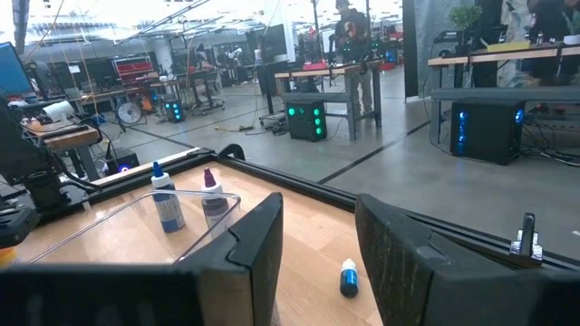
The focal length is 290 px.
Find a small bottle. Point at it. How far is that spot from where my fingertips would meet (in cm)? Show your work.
Where the fingertips would meet: at (317, 210), depth ≈ 10.9 cm
Small bottle: at (349, 279), depth ≈ 30.5 cm
Forward = object depth − fingertip depth = 30.5 − 10.9 = 19.6 cm
Right of the fingertips ≈ 5.3 cm
Down from the fingertips ≈ 10.6 cm
Total distance = √(forward² + right² + down²) = √(19.6² + 5.3² + 10.6²) = 22.9 cm
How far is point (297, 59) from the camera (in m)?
3.857
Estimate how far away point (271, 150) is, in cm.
353.1
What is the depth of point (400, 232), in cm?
7.4
